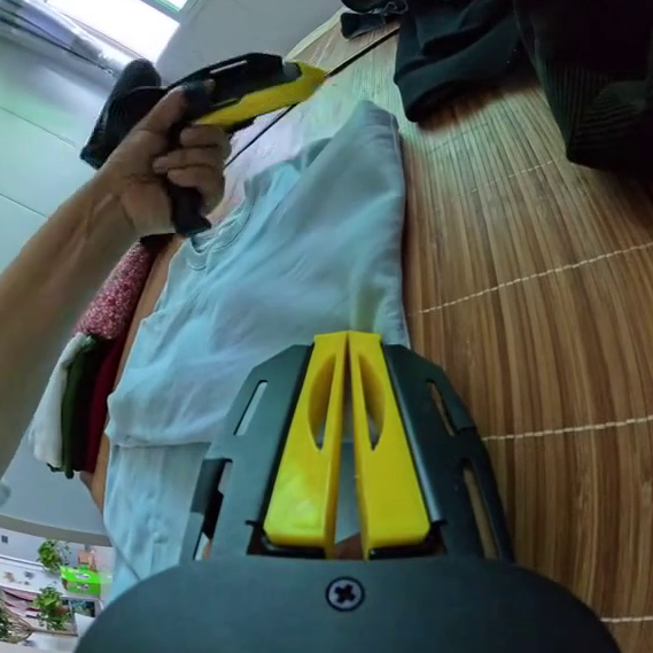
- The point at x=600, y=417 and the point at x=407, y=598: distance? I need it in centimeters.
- The distance is about 8.5 centimeters.
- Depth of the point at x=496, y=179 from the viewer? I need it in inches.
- The point at x=496, y=179 sits about 5.7 inches away.
